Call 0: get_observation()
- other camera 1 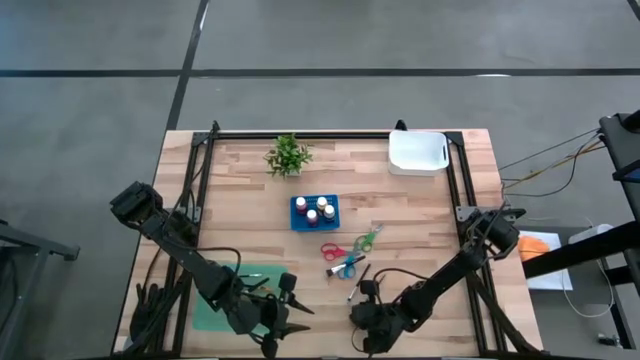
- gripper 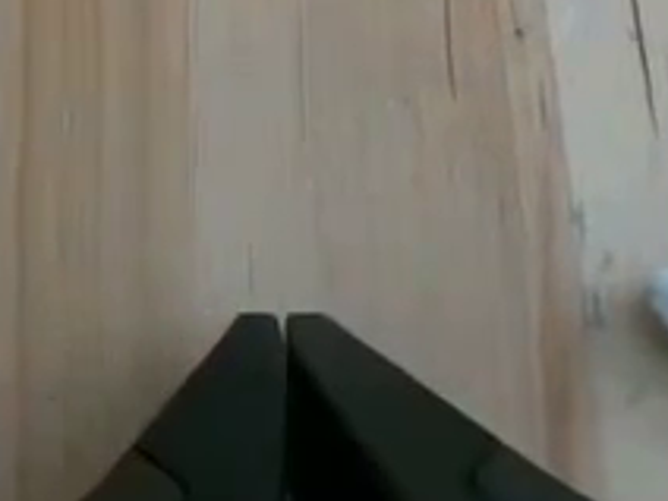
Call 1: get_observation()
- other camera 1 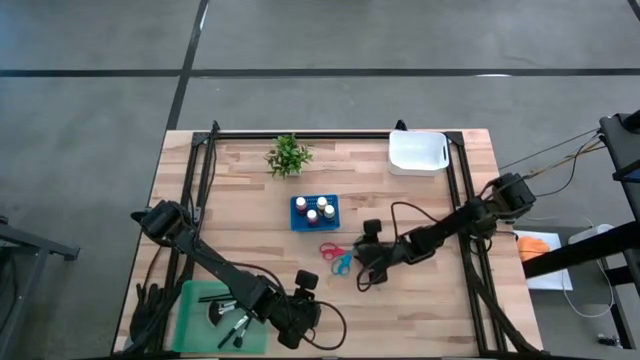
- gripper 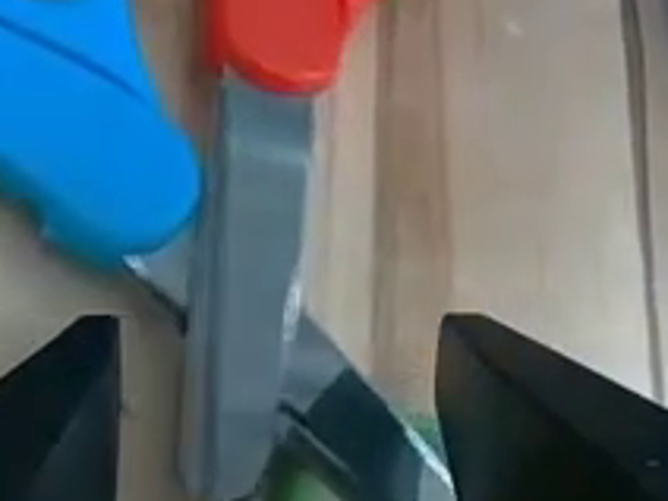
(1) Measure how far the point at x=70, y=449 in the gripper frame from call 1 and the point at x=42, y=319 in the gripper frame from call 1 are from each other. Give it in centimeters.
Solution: 3.2
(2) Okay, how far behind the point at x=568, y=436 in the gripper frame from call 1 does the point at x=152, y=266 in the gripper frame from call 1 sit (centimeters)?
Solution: 2.0
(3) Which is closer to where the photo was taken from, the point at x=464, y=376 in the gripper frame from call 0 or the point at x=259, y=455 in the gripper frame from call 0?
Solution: point at x=259, y=455 in the gripper frame from call 0
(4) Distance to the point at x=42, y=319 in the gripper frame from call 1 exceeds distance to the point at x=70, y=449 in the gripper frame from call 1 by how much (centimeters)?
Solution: 3.0
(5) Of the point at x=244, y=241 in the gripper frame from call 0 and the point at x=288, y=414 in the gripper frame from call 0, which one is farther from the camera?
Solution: point at x=244, y=241 in the gripper frame from call 0
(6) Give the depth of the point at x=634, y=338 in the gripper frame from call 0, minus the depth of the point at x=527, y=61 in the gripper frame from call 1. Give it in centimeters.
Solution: -4.1
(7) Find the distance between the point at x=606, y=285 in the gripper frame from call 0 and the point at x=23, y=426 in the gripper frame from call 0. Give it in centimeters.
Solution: 6.3
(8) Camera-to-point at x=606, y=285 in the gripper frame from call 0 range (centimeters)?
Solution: 11.4
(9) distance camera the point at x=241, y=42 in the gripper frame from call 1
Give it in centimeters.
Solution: 11.7
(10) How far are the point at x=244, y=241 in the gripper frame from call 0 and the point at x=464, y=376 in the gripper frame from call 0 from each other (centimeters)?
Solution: 2.7
